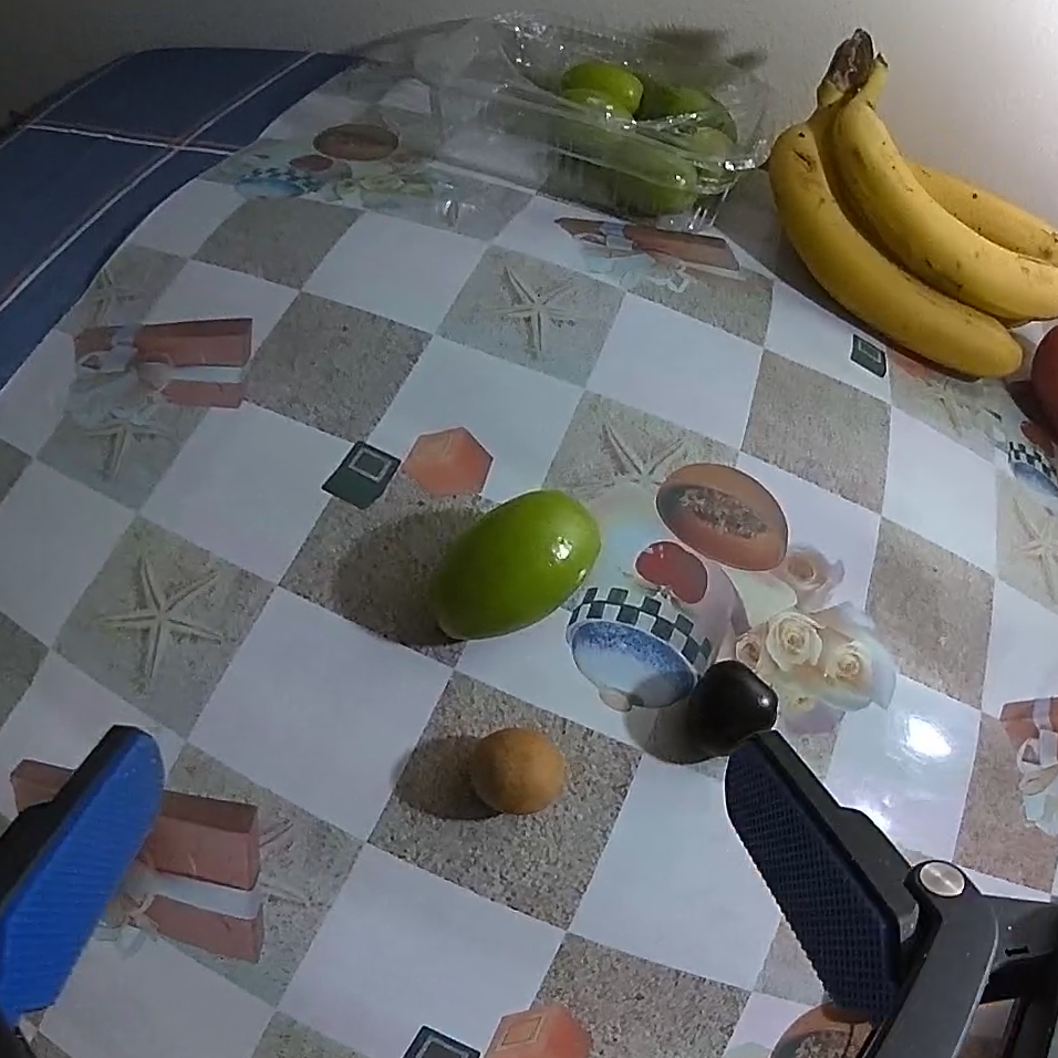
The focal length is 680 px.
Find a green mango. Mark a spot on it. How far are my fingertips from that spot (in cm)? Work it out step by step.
Where the fingertips would meet: pixel (436, 708), depth ≈ 13.1 cm
Green mango: pixel (516, 564), depth ≈ 19.8 cm
Forward = object depth − fingertip depth = 19.8 − 13.1 = 6.7 cm
Right of the fingertips ≈ 2.3 cm
Down from the fingertips ≈ -2.5 cm
Total distance = √(forward² + right² + down²) = √(6.7² + 2.3² + (-2.5)²) = 7.5 cm
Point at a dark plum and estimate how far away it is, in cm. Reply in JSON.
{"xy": [732, 703], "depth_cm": 18.8}
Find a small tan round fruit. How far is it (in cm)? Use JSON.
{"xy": [516, 769], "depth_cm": 18.0}
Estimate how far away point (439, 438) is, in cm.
25.8
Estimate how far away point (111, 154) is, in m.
0.38
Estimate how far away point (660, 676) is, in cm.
21.4
